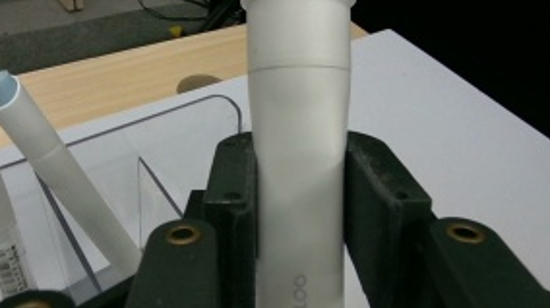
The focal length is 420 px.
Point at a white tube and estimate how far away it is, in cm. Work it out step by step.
Location: (10, 103)
Edges: (47, 184), (77, 163)
Apparent size = sqrt((77 - 47)^2 + (184 - 163)^2) = 37 px
True size ≈ 1.2 cm
Distance = focal length * true size / apparent size = 420 * 1.2 / 37 = 13.6 cm
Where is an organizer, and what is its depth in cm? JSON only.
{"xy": [144, 161], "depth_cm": 18.7}
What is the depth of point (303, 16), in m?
0.08
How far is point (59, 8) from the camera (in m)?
1.60
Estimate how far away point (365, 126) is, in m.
0.36
